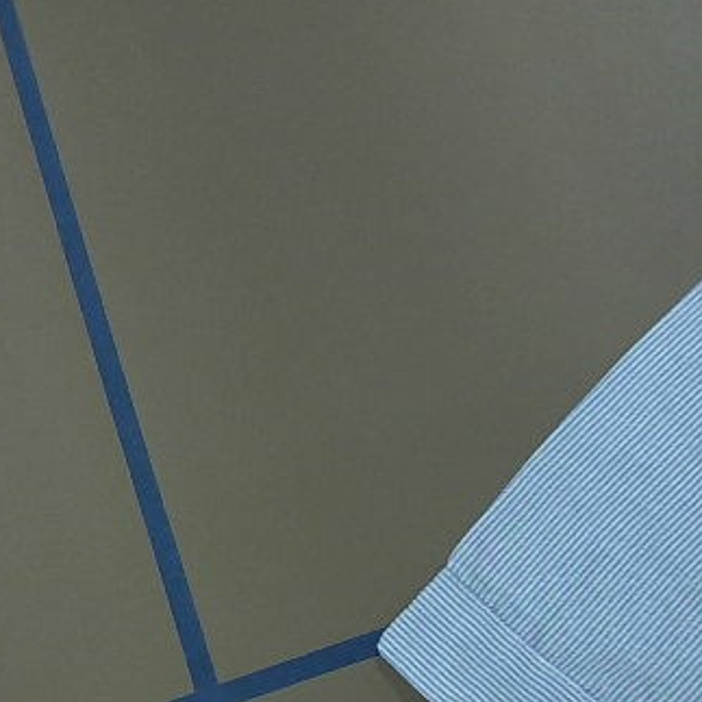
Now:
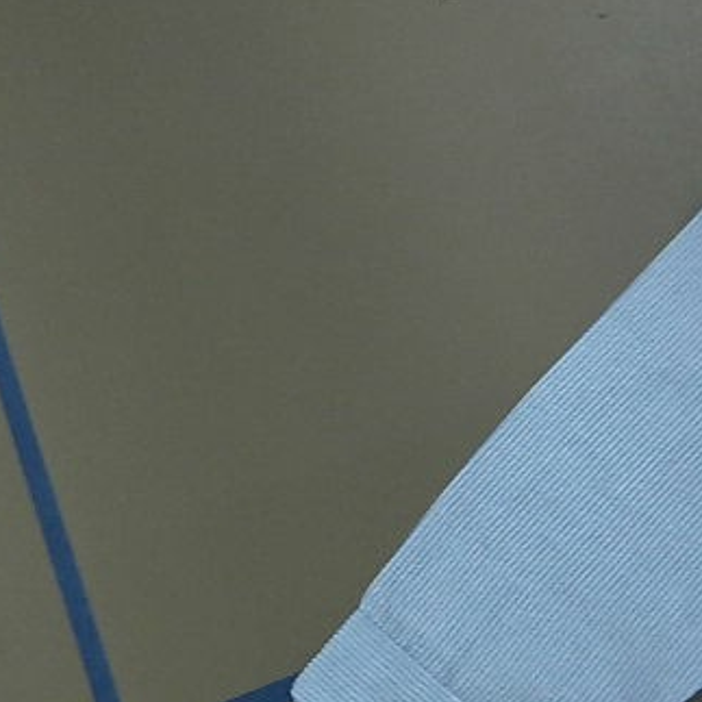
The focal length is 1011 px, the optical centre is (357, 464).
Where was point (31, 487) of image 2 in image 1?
[122, 434]
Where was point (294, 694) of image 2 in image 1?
[381, 648]
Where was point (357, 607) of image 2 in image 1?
[445, 565]
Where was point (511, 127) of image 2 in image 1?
[615, 86]
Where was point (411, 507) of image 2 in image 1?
[503, 468]
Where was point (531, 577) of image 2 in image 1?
[623, 542]
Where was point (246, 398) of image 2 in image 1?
[339, 353]
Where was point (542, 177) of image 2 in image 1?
[645, 137]
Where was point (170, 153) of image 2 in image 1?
[268, 103]
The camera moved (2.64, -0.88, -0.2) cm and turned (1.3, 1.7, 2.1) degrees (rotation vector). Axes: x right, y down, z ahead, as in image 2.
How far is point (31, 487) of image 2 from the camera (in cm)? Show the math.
Match in image 1: (122, 434)
Lens distortion: small
Corrected for the turn = (122, 434) rotated by (-1.3, -1.7, -2.1) degrees = (90, 466)
Disparity in x = 90 - 31 = 59 px
Pixels from centre = 90 - 357 = -267 px
Depth = (focal length × move right - pixels from centre × move ahead) / disparity = (1011 × 2.64 - (-267) × (-0.2)) / 59 = (2669.04 - 53.4) / 59 = 2615.64 / 59 = 44.3 cm
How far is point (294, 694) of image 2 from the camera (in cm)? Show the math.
Match in image 1: (381, 648)
Lens distortion: small
Corrected for the turn = (381, 648) rotated by (-1.3, -1.7, -2.1) degrees = (358, 671)
Disparity in x = 358 - 294 = 64 px
Pixels from centre = 358 - 357 = 1 px
Depth = (focal length × move right - pixels from centre × move ahead) / disparity = (1011 × 2.64 - 1 × (-0.2)) / 64 = (2669.04 - (-0.2)) / 64 = 2669.24 / 64 = 41.7 cm
